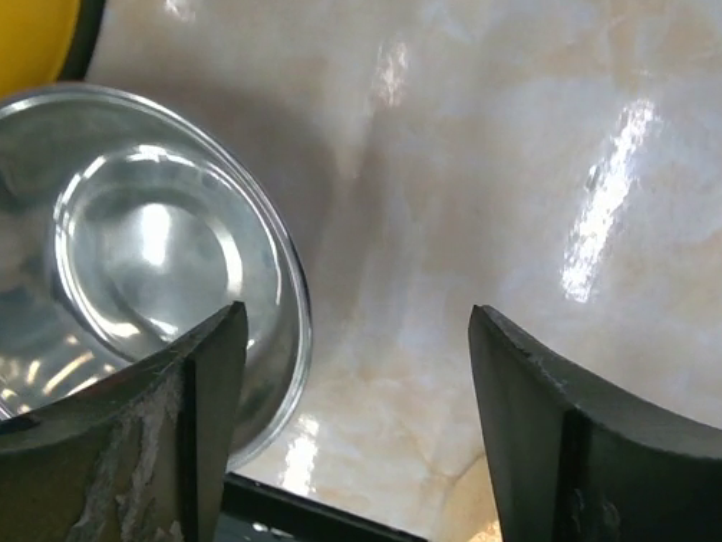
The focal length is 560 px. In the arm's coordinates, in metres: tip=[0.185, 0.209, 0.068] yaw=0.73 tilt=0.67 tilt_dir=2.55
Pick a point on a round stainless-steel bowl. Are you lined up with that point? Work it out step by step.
Round stainless-steel bowl: at (91, 224)
Where the gripper would land, going straight down: (390, 262)
Offset right in the picture ≈ -0.119 m
Offset up in the picture ≈ 0.008 m
Picture right, in the arm's axes = (cos(yaw), sin(yaw)) = (cos(0.73), sin(0.73)) = (0.745, 0.667)
Picture up, in the arm's axes = (-sin(yaw), cos(yaw)) = (-0.667, 0.745)
Move = offset right · picture right + offset up · picture up = -0.119 · (0.745, 0.667) + 0.008 · (-0.667, 0.745) = (-0.094, -0.073) m
Target = tip + move = (0.185, 0.209) + (-0.094, -0.073) = (0.091, 0.136) m
Length of the move = √((-0.094)² + (-0.073)²) = 0.119 m
Lined up (within 0.02 m)? 0.119 ≥ 0.02, so no
